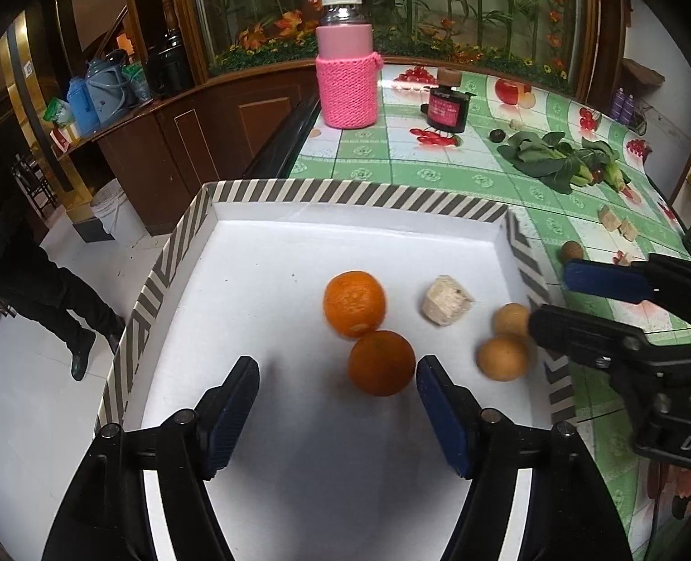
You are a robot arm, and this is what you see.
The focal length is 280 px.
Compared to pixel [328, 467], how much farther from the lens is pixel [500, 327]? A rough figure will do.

by 3 cm

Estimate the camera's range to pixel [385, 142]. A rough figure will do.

30 cm.

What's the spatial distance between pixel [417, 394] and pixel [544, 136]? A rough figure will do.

The distance is about 44 cm.

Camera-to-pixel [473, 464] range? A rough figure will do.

I'd say 6 cm.

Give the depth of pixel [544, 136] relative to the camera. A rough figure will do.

Close to 31 cm.

